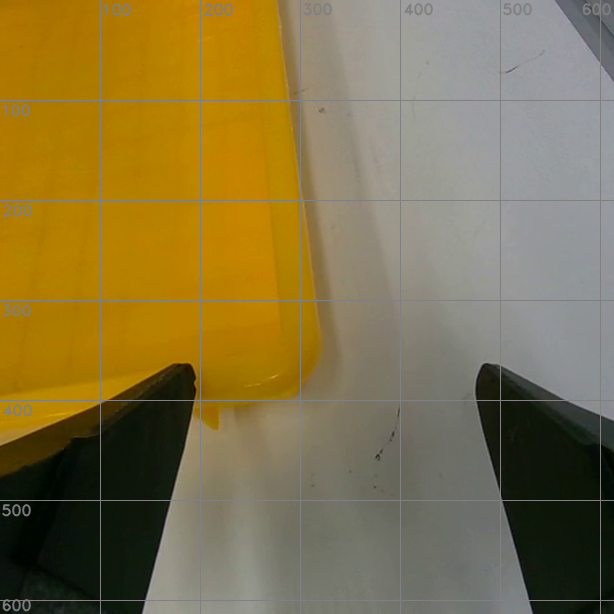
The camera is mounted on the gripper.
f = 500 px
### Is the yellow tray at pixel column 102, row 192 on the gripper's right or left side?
Left.

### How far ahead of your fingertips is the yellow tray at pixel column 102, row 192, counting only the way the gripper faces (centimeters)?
14.7 cm.

